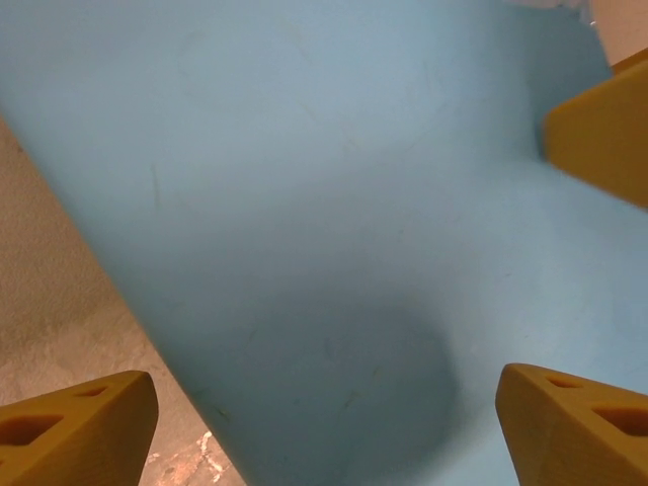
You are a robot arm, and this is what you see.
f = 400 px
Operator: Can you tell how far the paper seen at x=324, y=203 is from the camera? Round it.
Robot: ~9cm
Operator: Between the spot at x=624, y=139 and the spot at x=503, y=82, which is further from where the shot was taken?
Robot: the spot at x=503, y=82
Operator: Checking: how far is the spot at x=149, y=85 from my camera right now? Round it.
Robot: ~8cm
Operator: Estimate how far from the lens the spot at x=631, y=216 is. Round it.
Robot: ~11cm
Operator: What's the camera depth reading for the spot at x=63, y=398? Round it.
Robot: ~8cm
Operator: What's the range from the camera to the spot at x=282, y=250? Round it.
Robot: ~9cm
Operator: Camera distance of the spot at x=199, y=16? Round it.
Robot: ~8cm
